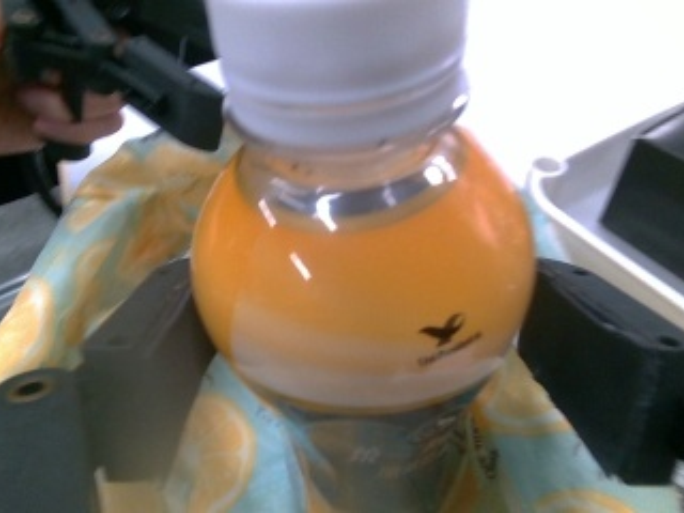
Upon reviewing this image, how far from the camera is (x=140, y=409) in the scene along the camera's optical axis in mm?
62

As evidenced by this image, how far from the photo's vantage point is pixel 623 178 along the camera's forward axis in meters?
0.211

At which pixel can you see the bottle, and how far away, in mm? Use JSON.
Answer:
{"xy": [364, 278], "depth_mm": 57}

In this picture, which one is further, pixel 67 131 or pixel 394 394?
pixel 67 131

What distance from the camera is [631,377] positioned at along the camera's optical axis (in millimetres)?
69

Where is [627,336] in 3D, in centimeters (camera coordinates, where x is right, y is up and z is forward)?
(4.1, -1.2, 6.8)

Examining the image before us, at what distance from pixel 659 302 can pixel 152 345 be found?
0.174 metres

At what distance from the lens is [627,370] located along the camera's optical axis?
0.069 m

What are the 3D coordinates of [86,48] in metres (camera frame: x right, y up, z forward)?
(-0.085, 0.069, 0.149)

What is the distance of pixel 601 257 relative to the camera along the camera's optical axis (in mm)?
183

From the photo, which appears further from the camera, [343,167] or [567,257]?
[567,257]

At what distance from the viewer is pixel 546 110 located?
0.311 meters

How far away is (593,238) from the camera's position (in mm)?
186

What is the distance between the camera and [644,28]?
0.371 meters

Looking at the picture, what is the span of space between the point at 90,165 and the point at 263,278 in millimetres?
328

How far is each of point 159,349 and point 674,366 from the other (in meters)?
0.071

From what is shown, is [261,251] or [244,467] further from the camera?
[244,467]

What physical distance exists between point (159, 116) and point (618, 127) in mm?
213
